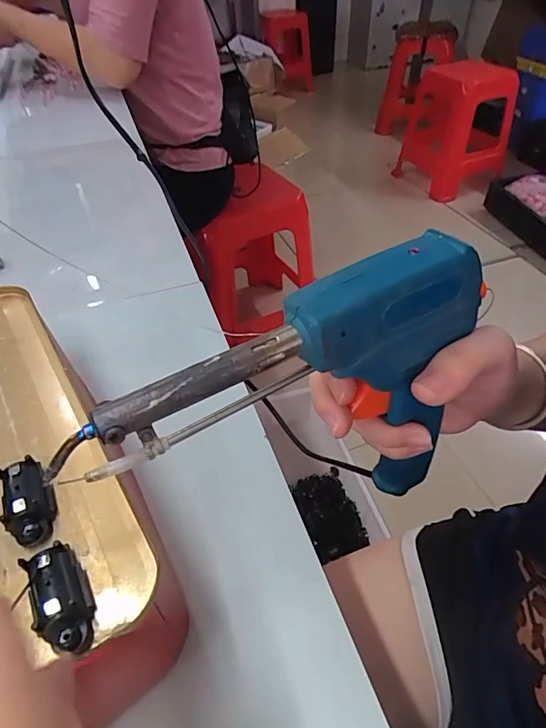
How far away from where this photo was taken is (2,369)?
0.809ft

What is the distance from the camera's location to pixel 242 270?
161.8 centimetres

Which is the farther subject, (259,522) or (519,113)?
(519,113)

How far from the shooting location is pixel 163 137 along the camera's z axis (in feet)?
2.955

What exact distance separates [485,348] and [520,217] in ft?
5.899

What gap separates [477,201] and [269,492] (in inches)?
83.60

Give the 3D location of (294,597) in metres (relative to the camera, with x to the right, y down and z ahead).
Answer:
(0.010, 0.112, 0.218)

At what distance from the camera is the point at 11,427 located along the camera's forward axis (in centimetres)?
21.8

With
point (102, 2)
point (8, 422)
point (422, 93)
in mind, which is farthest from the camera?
point (422, 93)

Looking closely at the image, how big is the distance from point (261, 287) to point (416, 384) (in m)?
1.526

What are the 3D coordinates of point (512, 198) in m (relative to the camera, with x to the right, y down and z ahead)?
(0.929, -0.642, 1.766)

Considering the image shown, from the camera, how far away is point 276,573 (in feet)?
0.738

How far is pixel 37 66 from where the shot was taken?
35.52 inches

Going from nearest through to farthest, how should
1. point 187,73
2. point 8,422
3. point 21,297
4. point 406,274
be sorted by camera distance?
point 406,274 < point 8,422 < point 21,297 < point 187,73

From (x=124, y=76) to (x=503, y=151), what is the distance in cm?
180.5

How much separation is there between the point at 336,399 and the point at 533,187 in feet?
6.474

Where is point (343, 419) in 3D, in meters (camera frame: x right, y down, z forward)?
(0.032, 0.025, 0.207)

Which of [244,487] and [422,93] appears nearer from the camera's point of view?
[244,487]

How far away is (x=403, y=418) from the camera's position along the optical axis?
22.8cm

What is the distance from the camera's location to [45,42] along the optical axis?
2.460 feet

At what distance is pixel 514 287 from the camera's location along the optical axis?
1.864m

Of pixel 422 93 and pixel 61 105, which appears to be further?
pixel 422 93
